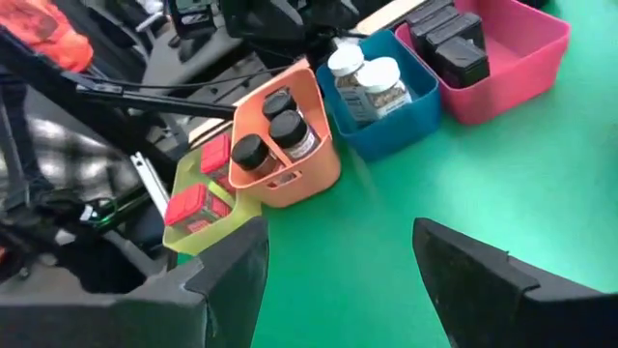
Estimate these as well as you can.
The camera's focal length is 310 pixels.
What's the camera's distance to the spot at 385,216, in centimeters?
37 cm
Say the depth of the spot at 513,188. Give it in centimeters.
31 cm
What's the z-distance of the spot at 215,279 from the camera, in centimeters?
6 cm
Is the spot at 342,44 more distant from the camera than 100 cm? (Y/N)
N
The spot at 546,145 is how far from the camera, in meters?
0.32 m
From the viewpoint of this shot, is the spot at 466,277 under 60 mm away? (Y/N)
N
